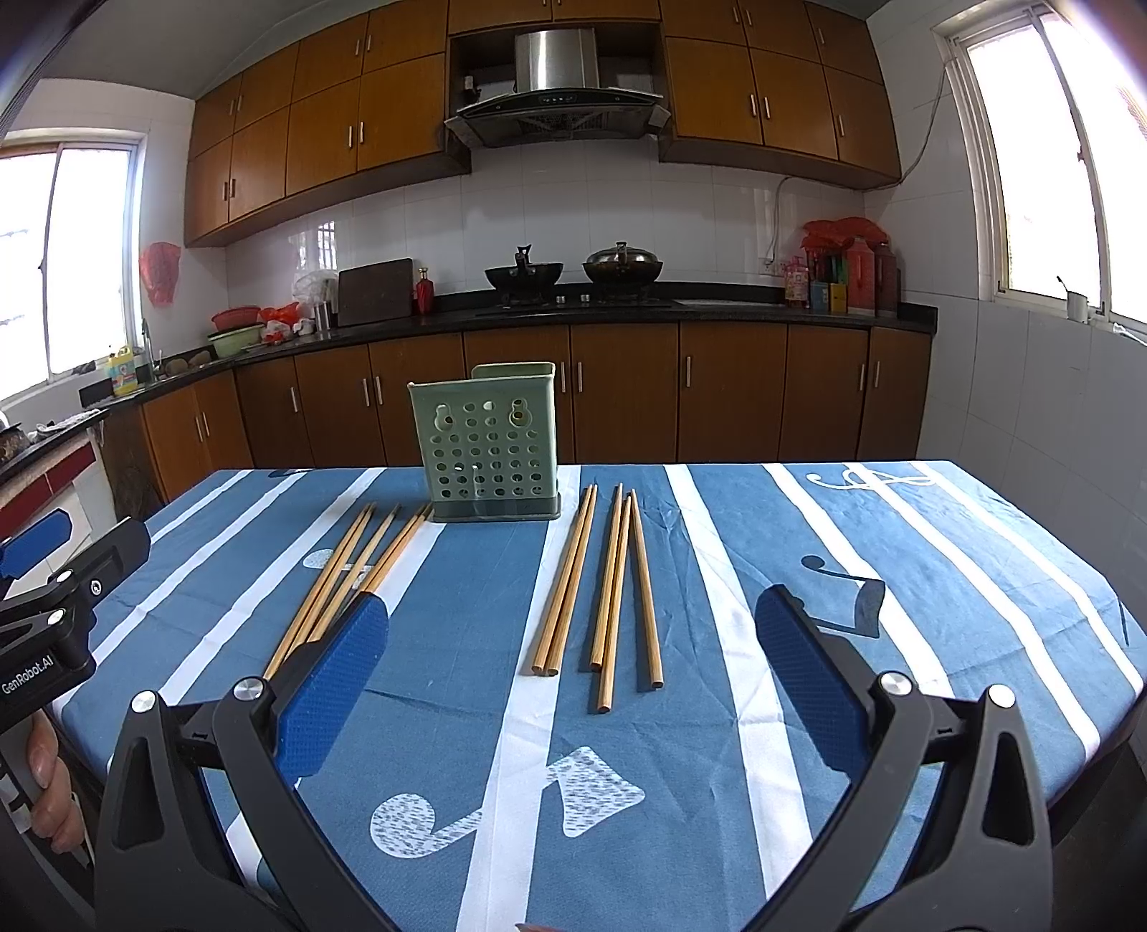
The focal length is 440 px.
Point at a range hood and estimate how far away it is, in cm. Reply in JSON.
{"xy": [559, 98], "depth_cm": 121.5}
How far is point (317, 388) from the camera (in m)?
1.548
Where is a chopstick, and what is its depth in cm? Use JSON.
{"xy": [635, 512], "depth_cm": 42.6}
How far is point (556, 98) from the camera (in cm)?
121.5
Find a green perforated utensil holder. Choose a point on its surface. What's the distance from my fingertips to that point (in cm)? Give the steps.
Where the fingertips would meet: pixel (576, 588), depth ≈ 12.9 cm
Green perforated utensil holder: pixel (487, 438), depth ≈ 39.4 cm
Ahead = object depth − fingertip depth = 39.4 − 12.9 = 26.5 cm
Right of the fingertips ≈ -7.8 cm
Down from the fingertips ≈ -6.1 cm
Total distance = √(ahead² + right² + down²) = √(26.5² + (-7.8)² + (-6.1)²) = 28.3 cm
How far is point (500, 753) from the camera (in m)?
0.194
